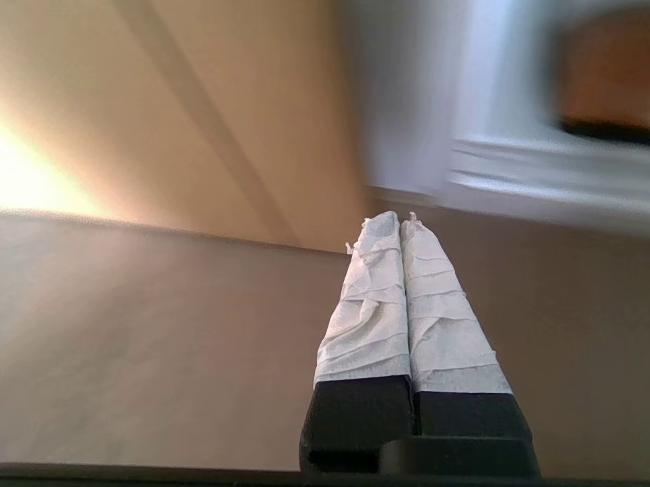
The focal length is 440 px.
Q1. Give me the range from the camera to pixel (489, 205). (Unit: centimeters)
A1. About 78.0 centimeters from the camera.

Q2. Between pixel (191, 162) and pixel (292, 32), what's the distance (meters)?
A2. My estimate is 0.287 meters.

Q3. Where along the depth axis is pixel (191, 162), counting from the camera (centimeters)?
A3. 58.9 centimeters.

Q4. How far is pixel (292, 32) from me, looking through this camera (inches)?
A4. Estimated at 13.8 inches.

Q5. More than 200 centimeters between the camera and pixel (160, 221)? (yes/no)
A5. no

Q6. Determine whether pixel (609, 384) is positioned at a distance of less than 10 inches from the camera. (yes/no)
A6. no

